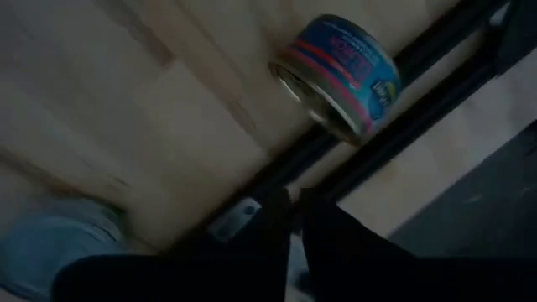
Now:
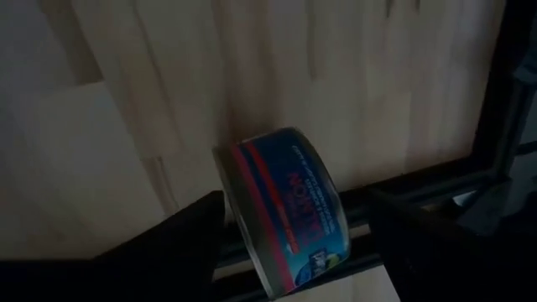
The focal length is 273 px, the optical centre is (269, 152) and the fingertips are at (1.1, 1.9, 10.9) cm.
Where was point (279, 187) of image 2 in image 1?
[326, 50]
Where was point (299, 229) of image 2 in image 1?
[353, 70]
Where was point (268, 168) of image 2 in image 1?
[313, 44]
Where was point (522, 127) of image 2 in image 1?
out of view
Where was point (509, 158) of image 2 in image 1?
out of view
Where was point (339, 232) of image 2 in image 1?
[384, 62]
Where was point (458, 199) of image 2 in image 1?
[496, 17]
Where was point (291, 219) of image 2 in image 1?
[345, 66]
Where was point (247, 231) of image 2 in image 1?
[321, 90]
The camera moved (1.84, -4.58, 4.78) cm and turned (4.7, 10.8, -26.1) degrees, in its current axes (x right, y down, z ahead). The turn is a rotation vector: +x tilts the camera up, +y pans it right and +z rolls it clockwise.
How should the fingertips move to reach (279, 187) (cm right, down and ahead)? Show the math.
Match in image 1: (326, 50)
Lens distortion: small
Without the rotation = (326, 50) rotated by (-4.7, -10.8, 26.1) degrees = (306, 99)
Disparity in y = 99 - 187 = -88 px
Pixels from centre = 99 - 152 = -53 px
Depth = (focal length * move down - pixels from centre * move ahead) / disparity = (273 * (-4.58) - (-53) * 4.78) / (-88) = (-1250.34 - (-253.34)) / (-88) = -997 / (-88) = 11.3 cm
Right of the camera = (x - centre x) * depth / focal length = (279 - 269) * 11.3 / 273 = 0.4 cm
Down from the camera = (y - centre y) * depth / focal length = (187 - 152) * 11.3 / 273 = 1.4 cm
From the fingertips = (right, down, depth) - fingertips = (0.4, 1.4, 11.3) - (1.1, 1.9, 10.9) = (-0.7, -0.5, 0.4) cm
Between the fingers? maybe
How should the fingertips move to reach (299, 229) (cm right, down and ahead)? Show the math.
Match in image 1: (353, 70)
Lens distortion: small
Without the rotation = (353, 70) rotated by (-4.7, -10.8, 26.1) degrees = (320, 128)
Disparity in y = 128 - 229 = -101 px
Pixels from centre = 128 - 152 = -24 px
Depth = (focal length * move down - pixels from centre * move ahead) / disparity = (273 * (-4.58) - (-24) * 4.78) / (-101) = (-1250.34 - (-114.72)) / (-101) = -1135.62 / (-101) = 11.2 cm
Right of the camera = (x - centre x) * depth / focal length = (299 - 269) * 11.2 / 273 = 1.2 cm
Down from the camera = (y - centre y) * depth / focal length = (229 - 152) * 11.2 / 273 = 3.2 cm
From the fingertips = (right, down, depth) - fingertips = (1.2, 3.2, 11.2) - (1.1, 1.9, 10.9) = (0.1, 1.3, 0.3) cm
Between the fingers? maybe
